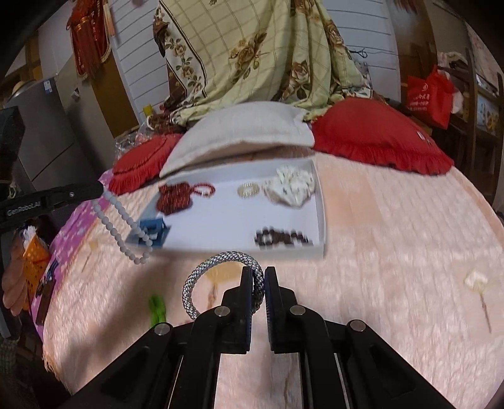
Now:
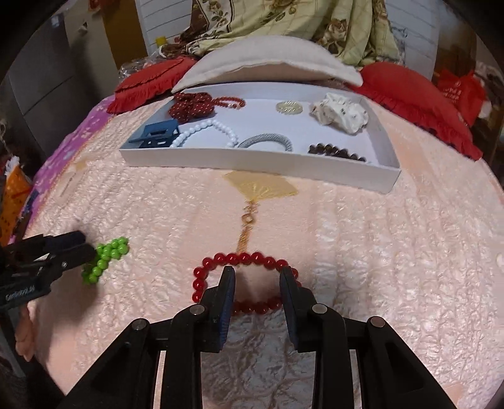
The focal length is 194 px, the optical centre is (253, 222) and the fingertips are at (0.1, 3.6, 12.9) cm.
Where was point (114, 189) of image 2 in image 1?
[124, 273]
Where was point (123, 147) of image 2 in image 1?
[127, 241]
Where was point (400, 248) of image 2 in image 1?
[326, 307]
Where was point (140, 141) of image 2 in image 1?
[138, 236]
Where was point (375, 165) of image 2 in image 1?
[300, 248]
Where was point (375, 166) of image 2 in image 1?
[300, 249]
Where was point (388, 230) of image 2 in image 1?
[316, 294]
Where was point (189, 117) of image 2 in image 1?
[172, 209]
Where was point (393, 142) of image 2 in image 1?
[332, 207]
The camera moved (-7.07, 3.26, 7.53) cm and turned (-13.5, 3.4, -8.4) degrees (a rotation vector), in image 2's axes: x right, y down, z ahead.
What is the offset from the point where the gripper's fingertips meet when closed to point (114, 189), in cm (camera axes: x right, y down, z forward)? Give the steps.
Match in image 1: (124, 273)
Lens distortion: too large to triangulate
Estimated depth ~ 20.4 cm
Right of the camera ~ -18.3 cm
Down from the camera ~ -4.3 cm
Offset = (right, down, depth) - fingertips = (-18.3, -4.3, 20.4) - (0.1, 3.6, 12.9) = (-18.4, -7.9, 7.5) cm
Between the fingers? no
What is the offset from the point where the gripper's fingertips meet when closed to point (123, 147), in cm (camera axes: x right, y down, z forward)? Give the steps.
Match in image 1: (127, 241)
Lens distortion: too large to triangulate
Estimated depth ~ 20.8 cm
Right of the camera ~ -17.8 cm
Down from the camera ~ -10.3 cm
Offset = (right, down, depth) - fingertips = (-17.8, -10.3, 20.8) - (0.1, 3.6, 12.9) = (-17.9, -13.9, 7.9) cm
Between the fingers? no
